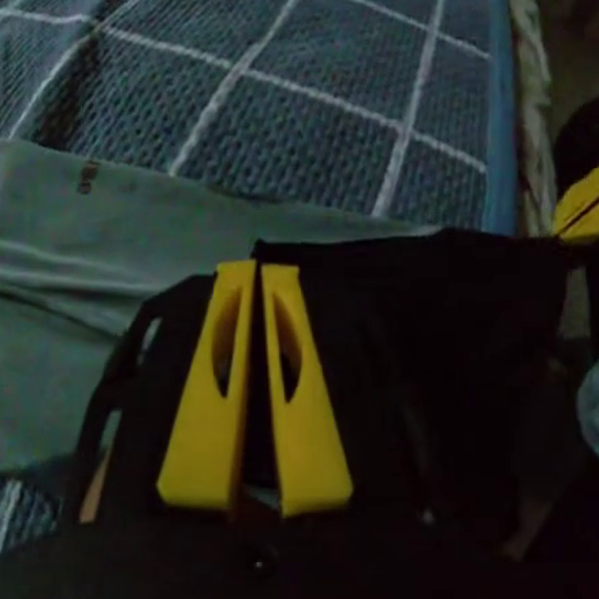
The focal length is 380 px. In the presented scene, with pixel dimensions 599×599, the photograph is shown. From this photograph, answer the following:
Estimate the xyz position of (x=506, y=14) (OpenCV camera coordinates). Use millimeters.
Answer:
(352, -449, 466)

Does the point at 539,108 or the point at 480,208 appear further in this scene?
the point at 539,108

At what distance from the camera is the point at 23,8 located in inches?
13.01

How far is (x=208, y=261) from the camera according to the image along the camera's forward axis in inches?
11.64

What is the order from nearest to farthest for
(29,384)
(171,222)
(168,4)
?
(29,384) → (171,222) → (168,4)

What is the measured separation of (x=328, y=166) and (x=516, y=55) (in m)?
0.403

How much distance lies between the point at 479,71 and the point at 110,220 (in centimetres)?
47.4

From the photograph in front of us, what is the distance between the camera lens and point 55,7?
340 millimetres

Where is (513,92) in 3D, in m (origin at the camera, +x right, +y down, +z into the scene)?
(0.287, -0.262, 0.415)

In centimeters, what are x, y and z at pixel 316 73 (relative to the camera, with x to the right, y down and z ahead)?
(2.2, -24.2, 36.9)

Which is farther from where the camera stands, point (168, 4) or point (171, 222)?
point (168, 4)

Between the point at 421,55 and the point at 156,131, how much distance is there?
33.5cm

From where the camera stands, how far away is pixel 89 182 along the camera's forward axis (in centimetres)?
28.9

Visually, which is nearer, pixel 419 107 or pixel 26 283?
pixel 26 283

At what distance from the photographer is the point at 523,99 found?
0.434 meters

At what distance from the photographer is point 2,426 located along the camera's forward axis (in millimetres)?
229

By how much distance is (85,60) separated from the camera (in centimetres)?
32.1

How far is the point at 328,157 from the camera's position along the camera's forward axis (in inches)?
13.54

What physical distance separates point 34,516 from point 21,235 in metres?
0.229

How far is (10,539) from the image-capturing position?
0.216 meters

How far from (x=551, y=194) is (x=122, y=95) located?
0.510 m

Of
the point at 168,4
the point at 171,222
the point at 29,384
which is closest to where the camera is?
the point at 29,384

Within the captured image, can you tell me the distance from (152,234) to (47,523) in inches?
9.64
